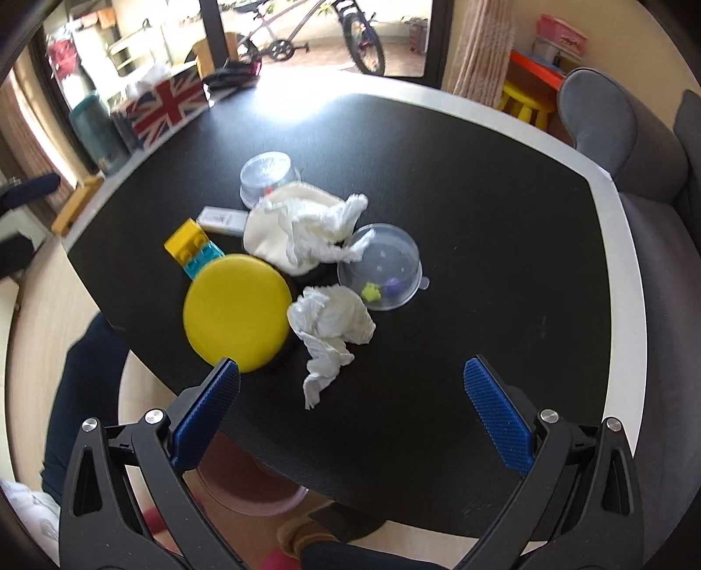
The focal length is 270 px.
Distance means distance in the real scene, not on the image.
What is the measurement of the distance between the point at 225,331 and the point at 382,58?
6.206 feet

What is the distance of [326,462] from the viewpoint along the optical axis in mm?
135

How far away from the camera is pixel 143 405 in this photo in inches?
21.35

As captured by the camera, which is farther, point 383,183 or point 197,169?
point 197,169

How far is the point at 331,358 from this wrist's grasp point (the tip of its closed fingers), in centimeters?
1.4

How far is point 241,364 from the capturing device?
0.14 meters

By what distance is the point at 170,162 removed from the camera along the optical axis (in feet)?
0.94

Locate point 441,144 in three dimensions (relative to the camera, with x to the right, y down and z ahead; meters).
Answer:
(0.107, -0.164, 0.273)

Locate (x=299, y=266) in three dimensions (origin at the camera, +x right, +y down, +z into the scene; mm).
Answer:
(-33, -12, 176)

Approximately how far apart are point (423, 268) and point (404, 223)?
0.145ft

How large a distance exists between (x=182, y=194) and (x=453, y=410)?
0.33m

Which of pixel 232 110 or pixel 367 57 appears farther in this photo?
pixel 367 57

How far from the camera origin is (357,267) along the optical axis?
0.17m

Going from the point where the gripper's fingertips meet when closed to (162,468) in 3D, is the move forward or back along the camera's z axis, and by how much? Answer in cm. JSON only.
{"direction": "back", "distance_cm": 8.6}

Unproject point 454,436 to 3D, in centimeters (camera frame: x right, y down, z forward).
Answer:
(6.5, 9.5, 13.9)

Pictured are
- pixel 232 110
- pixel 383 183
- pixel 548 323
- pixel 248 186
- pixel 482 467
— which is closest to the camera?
pixel 482 467

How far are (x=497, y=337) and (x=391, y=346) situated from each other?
7.7 cm

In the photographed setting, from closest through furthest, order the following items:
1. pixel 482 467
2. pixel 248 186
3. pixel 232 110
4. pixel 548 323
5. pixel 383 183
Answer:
pixel 482 467 → pixel 548 323 → pixel 248 186 → pixel 383 183 → pixel 232 110

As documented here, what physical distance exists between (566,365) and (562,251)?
0.11m

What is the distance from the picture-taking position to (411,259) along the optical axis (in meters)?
0.17

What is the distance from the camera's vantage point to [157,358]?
0.17 m

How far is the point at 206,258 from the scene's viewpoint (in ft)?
0.60

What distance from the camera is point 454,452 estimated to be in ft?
0.44

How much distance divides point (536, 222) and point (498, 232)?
57 mm

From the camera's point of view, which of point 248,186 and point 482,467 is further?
point 248,186

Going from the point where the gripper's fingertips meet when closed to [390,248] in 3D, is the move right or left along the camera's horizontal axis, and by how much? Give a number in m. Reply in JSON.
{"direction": "right", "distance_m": 0.025}

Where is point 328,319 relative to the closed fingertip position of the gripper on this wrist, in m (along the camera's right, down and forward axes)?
(-0.013, -0.017, 0.019)
